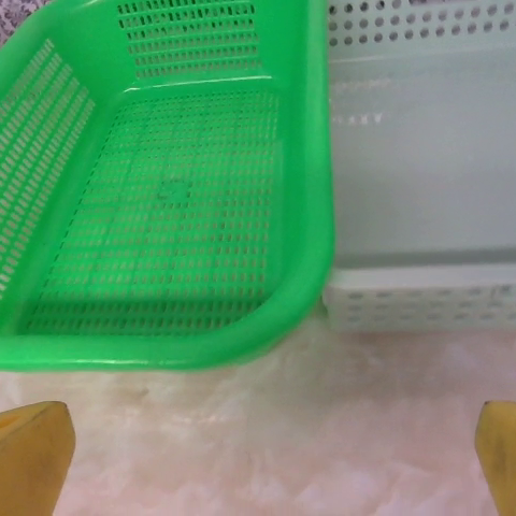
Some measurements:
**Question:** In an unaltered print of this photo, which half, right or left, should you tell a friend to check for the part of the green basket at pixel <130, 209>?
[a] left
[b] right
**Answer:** [a] left

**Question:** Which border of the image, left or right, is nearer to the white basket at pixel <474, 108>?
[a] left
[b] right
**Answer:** [b] right

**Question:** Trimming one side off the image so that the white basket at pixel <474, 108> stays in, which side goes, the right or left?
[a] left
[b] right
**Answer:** [a] left

